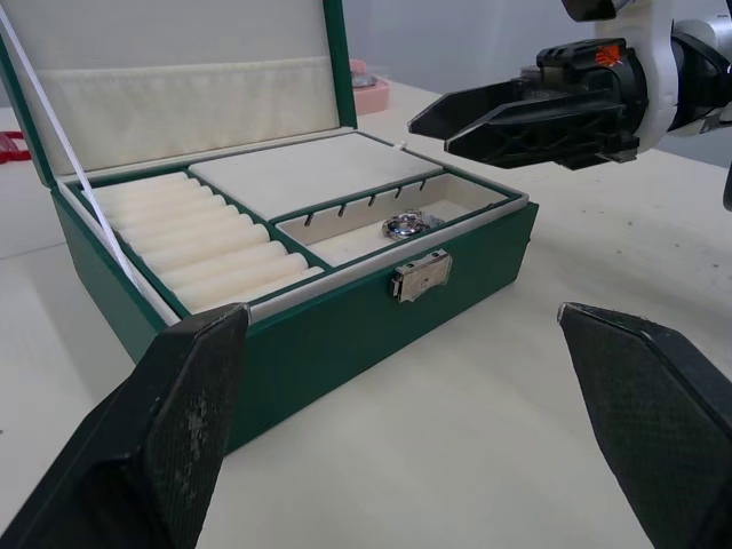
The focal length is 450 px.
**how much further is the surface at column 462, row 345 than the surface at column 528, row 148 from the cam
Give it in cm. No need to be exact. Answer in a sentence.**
The surface at column 462, row 345 is 3 cm farther back.

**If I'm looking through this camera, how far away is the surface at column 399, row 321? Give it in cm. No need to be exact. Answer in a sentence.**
I'd say 23 cm.

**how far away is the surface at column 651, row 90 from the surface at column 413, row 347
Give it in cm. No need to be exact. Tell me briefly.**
~17 cm

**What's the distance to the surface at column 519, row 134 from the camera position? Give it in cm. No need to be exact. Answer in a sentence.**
It's roughly 21 cm from the lens.

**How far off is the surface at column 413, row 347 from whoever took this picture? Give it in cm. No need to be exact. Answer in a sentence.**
I'd estimate 25 cm.

